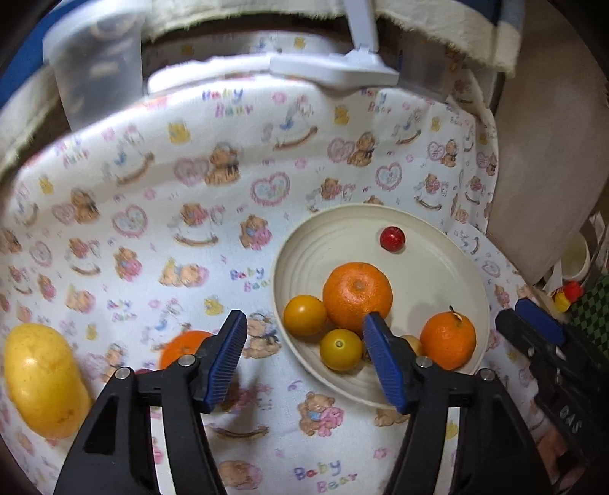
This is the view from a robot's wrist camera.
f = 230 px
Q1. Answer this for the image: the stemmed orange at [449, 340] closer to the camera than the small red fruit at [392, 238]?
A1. Yes

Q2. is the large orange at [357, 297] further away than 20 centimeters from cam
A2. No

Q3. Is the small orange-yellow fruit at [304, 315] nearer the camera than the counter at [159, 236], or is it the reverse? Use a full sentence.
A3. Between the small orange-yellow fruit at [304, 315] and the counter at [159, 236], the lens is nearest to the small orange-yellow fruit.

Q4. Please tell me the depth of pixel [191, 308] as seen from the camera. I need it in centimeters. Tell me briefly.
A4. Pixel [191, 308] is at a depth of 17.5 centimeters.

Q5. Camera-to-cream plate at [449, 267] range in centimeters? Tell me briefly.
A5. The cream plate at [449, 267] sits 20.6 centimeters from the camera.

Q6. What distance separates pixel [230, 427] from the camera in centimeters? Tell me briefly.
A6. Along the camera's viewing axis, pixel [230, 427] is 11.7 centimeters out.

